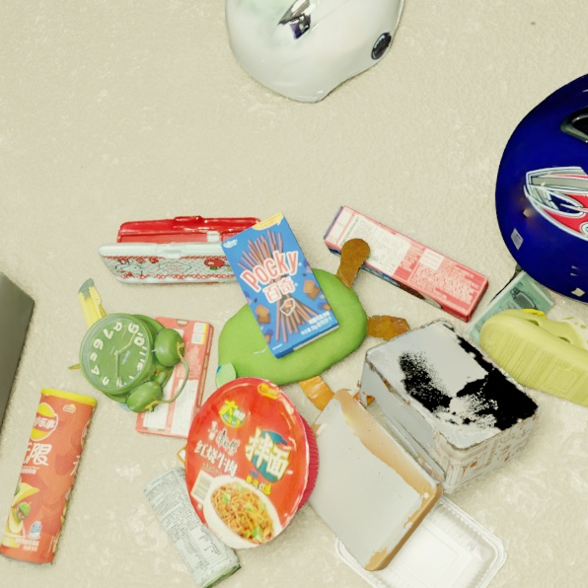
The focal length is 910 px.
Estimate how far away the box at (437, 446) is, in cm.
102.0
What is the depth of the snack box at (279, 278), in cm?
106.8
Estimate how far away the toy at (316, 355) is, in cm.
111.7
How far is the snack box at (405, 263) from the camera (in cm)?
113.1
